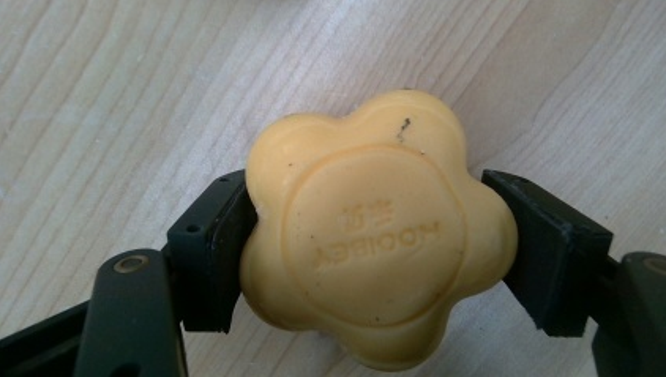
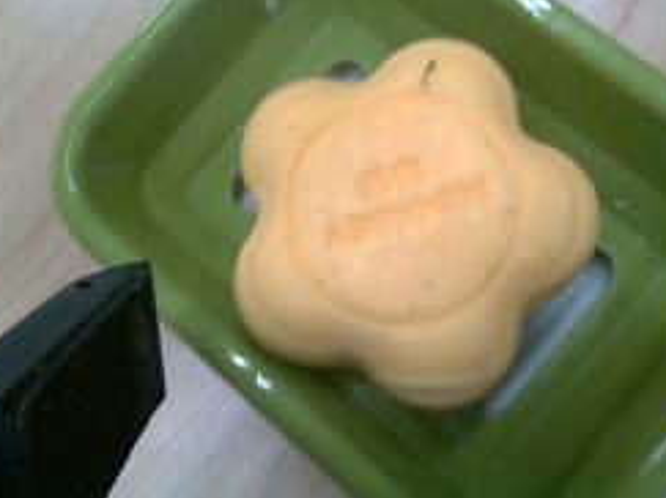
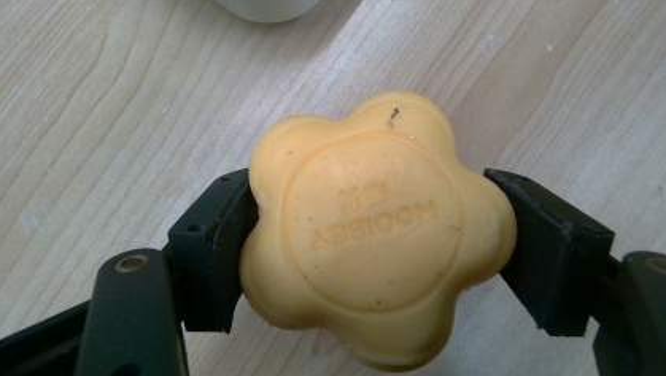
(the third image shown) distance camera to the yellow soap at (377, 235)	5.8 centimeters
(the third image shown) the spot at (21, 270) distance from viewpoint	12.5 centimeters
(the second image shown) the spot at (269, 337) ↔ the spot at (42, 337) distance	4.2 centimeters
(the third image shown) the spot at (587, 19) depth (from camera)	11.6 centimeters
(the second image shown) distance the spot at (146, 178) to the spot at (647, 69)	9.5 centimeters
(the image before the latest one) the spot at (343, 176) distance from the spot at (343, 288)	1.9 centimeters
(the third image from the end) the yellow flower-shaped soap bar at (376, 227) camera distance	6.2 centimeters
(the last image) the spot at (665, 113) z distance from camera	11.6 centimeters
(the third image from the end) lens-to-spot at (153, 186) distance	10.6 centimeters
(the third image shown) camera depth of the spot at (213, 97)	12.2 centimeters
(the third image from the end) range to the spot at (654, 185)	10.0 centimeters
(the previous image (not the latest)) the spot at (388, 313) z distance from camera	9.6 centimeters
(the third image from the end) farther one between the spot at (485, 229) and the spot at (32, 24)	the spot at (32, 24)
